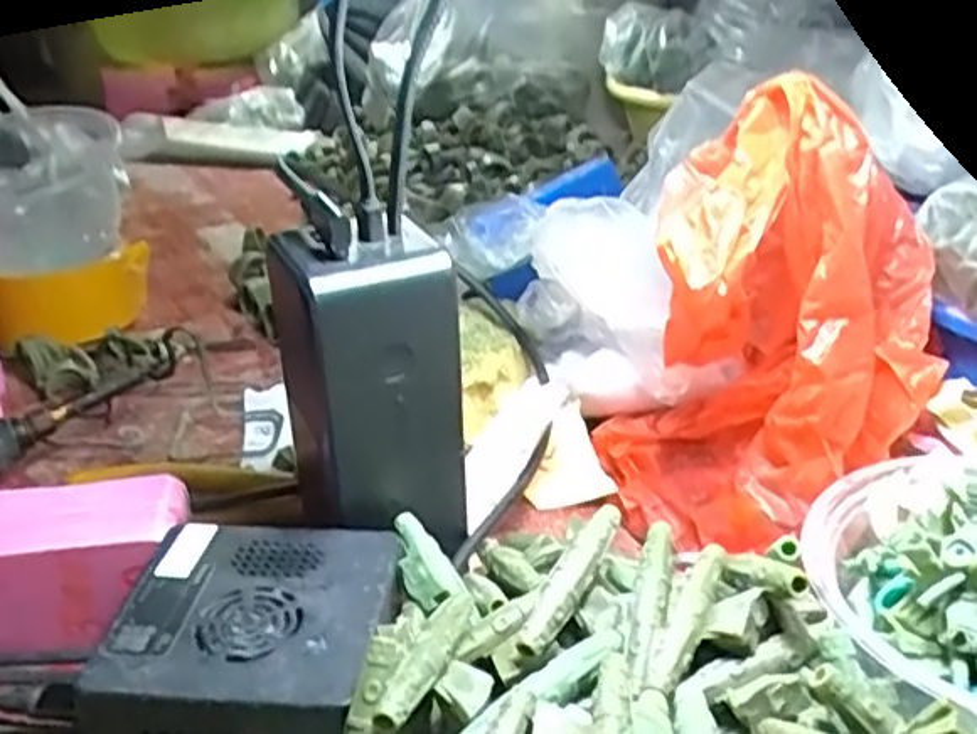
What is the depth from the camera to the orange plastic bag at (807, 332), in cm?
34.2
